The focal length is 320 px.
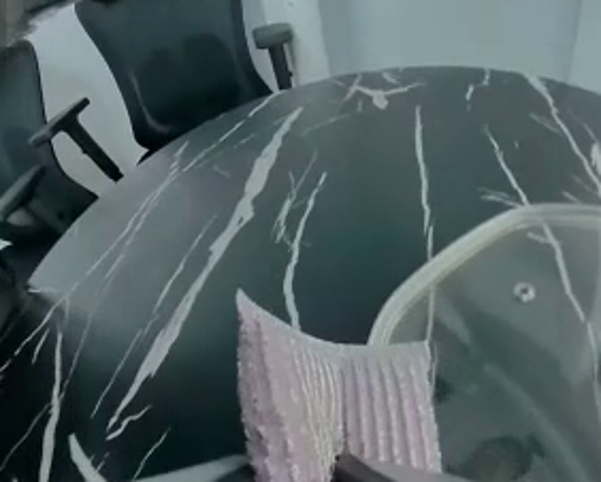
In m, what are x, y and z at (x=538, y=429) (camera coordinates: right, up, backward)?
(0.104, -0.078, -0.104)

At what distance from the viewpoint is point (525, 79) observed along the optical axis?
363 mm

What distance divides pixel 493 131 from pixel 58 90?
1318 mm

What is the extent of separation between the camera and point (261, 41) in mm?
662

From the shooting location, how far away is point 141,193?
331mm

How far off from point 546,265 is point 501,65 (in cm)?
48.5

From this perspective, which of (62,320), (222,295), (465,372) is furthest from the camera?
(62,320)

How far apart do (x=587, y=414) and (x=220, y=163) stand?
35.0 centimetres

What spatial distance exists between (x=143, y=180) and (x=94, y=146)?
67.6 centimetres

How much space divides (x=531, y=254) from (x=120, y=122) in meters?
1.294

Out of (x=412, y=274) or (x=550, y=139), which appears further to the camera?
(x=550, y=139)

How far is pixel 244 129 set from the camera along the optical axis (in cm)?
38.4

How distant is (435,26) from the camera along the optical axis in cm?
58.2

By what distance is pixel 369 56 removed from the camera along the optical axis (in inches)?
33.29

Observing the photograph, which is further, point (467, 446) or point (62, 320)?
point (62, 320)

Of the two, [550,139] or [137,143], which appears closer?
[550,139]

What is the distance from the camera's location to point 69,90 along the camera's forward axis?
3.218 feet

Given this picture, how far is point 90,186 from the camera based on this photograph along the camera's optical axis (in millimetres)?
977

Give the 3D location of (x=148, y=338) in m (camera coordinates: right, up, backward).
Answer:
(-0.099, -0.060, -0.189)

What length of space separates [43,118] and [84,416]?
1.036 metres

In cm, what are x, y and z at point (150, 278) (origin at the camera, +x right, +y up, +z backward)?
(-11.3, -2.6, -22.8)

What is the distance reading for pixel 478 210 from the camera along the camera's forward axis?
0.676 feet

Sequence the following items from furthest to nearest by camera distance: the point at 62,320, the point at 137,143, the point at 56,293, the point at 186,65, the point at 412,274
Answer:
the point at 137,143, the point at 186,65, the point at 56,293, the point at 62,320, the point at 412,274
